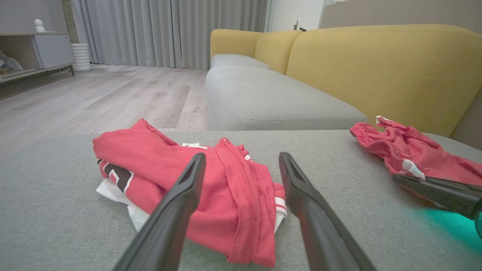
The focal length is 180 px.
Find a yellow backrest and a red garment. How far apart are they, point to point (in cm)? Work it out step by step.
Yellow backrest: pixel (400, 70), depth ≈ 62.6 cm
Red garment: pixel (231, 221), depth ≈ 14.8 cm
Gap across the image ≈ 65.3 cm
Depth gap = 62.6 - 14.8 = 47.8 cm
Distance = sqrt(gap across the image^2 + depth gap^2) = sqrt(65.3^2 + 47.8^2) = 80.9 cm
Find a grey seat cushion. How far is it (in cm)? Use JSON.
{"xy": [260, 100], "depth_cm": 66.7}
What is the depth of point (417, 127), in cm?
64.0
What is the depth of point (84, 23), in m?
2.75
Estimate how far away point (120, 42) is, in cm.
296.8
